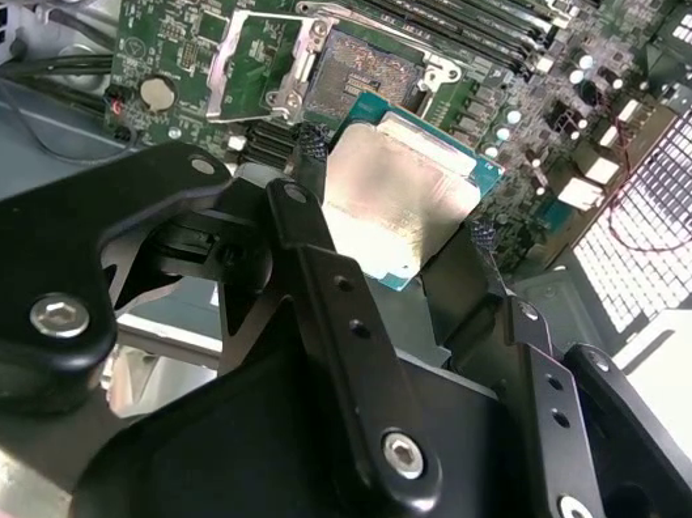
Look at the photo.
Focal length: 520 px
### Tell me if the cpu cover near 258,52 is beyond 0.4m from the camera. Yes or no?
no

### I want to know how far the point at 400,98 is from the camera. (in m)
0.311m

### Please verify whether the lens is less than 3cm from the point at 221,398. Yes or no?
no

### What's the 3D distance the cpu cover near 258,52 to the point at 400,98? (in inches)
3.5in

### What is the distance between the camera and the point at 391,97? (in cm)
31.1cm

